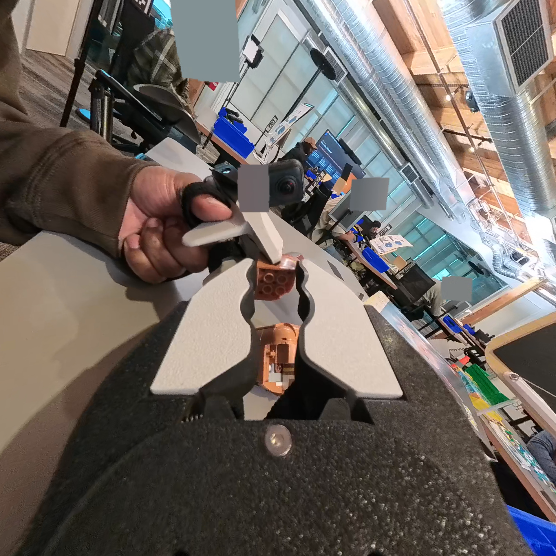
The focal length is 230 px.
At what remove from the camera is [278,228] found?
26.00 inches

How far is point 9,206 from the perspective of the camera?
0.194 m

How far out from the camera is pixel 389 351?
7.6 centimetres

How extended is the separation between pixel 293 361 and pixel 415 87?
5.496 metres

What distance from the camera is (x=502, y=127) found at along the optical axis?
8.190 feet

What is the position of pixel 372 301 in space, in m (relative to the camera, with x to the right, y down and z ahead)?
(0.193, 0.047, 0.475)

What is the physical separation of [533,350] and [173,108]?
768 millimetres

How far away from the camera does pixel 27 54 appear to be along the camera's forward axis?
215.3 cm

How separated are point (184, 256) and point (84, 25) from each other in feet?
15.056

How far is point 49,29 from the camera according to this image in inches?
93.04

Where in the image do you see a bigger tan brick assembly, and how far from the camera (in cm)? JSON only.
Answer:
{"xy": [278, 358], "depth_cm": 21.2}

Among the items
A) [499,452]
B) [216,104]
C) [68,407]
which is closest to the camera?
[68,407]

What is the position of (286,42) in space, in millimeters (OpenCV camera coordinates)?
(174, -4802, 4749)

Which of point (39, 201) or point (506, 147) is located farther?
point (506, 147)

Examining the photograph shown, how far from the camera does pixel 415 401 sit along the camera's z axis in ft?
0.203

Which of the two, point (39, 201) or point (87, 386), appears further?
point (39, 201)

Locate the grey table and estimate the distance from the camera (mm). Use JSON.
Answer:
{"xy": [75, 301], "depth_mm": 171}

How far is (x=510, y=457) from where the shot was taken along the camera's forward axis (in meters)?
1.101

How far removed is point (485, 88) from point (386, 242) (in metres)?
1.672
